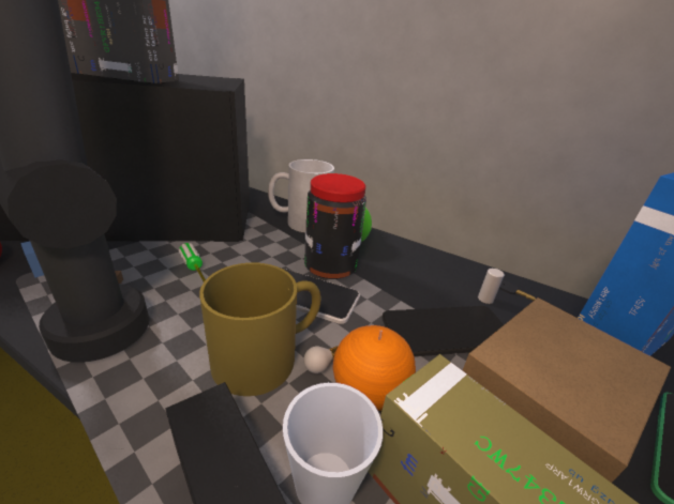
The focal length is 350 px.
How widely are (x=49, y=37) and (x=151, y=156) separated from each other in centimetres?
25.7

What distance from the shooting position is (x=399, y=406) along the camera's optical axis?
0.760ft

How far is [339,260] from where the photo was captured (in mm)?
497

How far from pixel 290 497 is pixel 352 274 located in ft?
1.030

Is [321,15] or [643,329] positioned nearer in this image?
[643,329]

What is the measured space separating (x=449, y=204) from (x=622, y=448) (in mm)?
591

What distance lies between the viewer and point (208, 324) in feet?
1.009

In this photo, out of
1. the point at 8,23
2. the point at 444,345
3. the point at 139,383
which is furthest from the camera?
the point at 444,345

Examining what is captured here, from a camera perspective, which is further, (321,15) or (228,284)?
(321,15)

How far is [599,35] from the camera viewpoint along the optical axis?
53.8cm

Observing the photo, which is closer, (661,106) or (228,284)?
(228,284)

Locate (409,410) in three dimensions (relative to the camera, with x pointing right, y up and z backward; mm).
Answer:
(48, -104, -229)

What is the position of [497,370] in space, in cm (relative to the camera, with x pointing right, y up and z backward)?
(12.5, -9.3, -27.2)

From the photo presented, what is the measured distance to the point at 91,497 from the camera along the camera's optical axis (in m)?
0.856

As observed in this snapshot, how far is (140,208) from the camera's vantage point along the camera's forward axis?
1.758ft

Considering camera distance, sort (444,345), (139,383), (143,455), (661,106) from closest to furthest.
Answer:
1. (143,455)
2. (139,383)
3. (444,345)
4. (661,106)

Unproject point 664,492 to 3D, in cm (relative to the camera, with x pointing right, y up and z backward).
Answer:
(27.2, -20.0, -28.9)

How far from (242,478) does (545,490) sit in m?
0.181

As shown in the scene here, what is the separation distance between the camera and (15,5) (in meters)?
0.230

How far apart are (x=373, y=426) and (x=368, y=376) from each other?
0.053 m

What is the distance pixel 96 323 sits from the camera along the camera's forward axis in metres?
0.356

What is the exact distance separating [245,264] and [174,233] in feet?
0.889

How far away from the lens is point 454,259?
60.6cm
